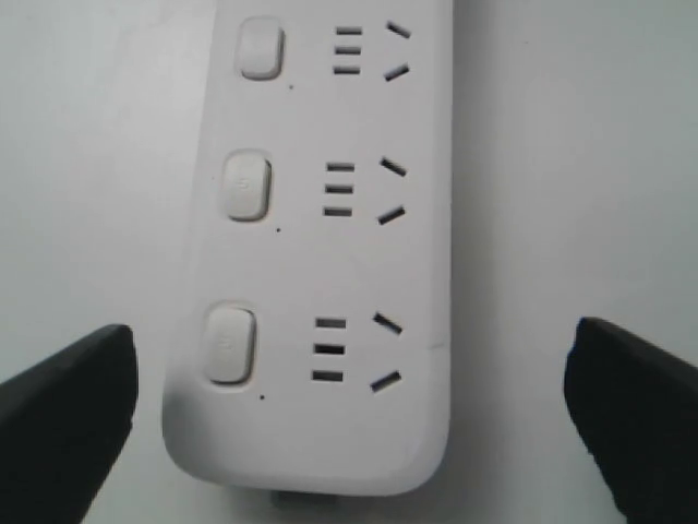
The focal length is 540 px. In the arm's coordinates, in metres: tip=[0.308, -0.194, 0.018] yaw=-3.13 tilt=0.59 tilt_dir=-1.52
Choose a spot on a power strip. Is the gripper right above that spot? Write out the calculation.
Power strip: pixel (327, 252)
Where the gripper would land: (354, 380)
Gap right in the picture ≈ -0.006 m
Gap up in the picture ≈ 0.028 m
Picture right, in the arm's axes = (cos(yaw), sin(yaw)) = (cos(-3.13), sin(-3.13)) = (-1.000, -0.012)
Picture up, in the arm's axes = (-sin(yaw), cos(yaw)) = (0.012, -1.000)
Move = gap right · picture right + gap up · picture up = -0.006 · (-1.000, -0.012) + 0.028 · (0.012, -1.000) = (0.006, -0.028) m
New position = tip + move = (0.308, -0.194) + (0.006, -0.028) = (0.314, -0.222) m
Distance to move = √(0.006² + (-0.028)²) = 0.029 m
Lined up (within 0.02 m)? 0.029 ≥ 0.02, so no
